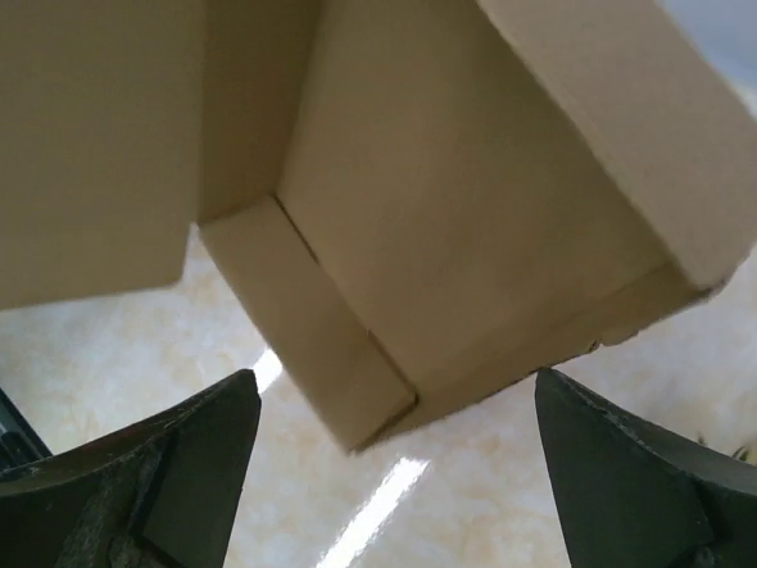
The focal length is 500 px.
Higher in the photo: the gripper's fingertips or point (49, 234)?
Point (49, 234)
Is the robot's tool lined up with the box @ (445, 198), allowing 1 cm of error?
No
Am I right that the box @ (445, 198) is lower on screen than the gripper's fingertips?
No
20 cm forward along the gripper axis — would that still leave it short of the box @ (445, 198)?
No
